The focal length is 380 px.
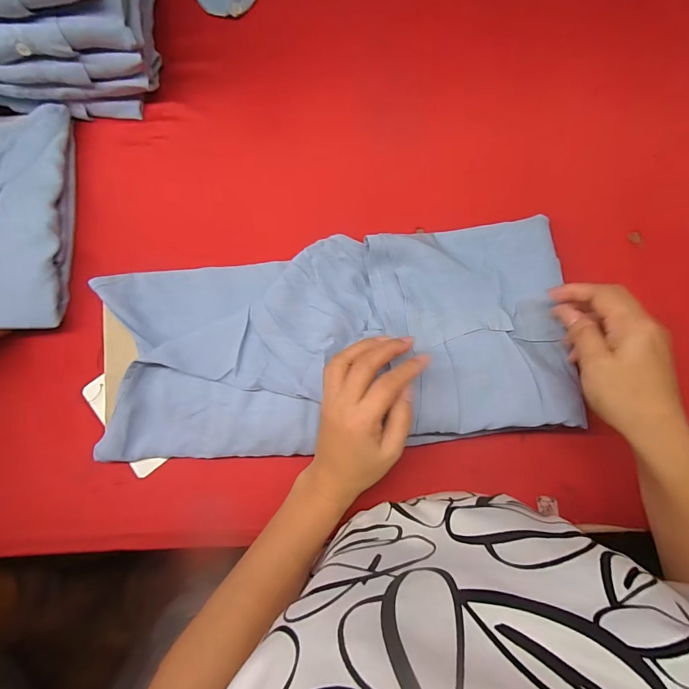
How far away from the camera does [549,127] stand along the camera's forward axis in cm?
42.1

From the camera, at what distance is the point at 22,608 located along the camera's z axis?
0.71 meters

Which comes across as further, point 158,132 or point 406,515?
point 158,132

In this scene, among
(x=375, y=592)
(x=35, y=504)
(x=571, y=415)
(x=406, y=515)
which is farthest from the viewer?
(x=35, y=504)

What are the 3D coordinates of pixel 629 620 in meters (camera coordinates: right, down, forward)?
(0.129, 0.125, 0.172)

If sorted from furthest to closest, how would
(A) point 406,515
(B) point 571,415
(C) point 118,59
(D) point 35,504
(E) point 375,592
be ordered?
1. (D) point 35,504
2. (C) point 118,59
3. (B) point 571,415
4. (A) point 406,515
5. (E) point 375,592

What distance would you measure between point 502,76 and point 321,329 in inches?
14.21

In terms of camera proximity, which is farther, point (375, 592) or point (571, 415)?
point (571, 415)

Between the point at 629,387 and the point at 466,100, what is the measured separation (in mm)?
367

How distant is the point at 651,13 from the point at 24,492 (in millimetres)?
871

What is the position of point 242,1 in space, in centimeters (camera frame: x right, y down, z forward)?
(-11.4, -38.3, 42.9)

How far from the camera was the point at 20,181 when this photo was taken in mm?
426

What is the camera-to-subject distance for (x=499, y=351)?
0.35m

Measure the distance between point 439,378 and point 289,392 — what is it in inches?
5.69

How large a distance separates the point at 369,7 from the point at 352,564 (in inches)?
22.26

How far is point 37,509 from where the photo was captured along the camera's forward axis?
43.0cm

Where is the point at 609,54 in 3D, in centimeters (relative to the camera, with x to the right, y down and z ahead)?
(28.8, -31.5, 41.5)

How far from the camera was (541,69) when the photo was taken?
430 mm

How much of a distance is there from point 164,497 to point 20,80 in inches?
17.84

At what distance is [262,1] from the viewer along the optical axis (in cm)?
43.7

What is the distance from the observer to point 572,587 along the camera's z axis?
191 mm

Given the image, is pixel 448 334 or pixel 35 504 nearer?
pixel 448 334

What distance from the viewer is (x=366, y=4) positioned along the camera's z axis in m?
0.44
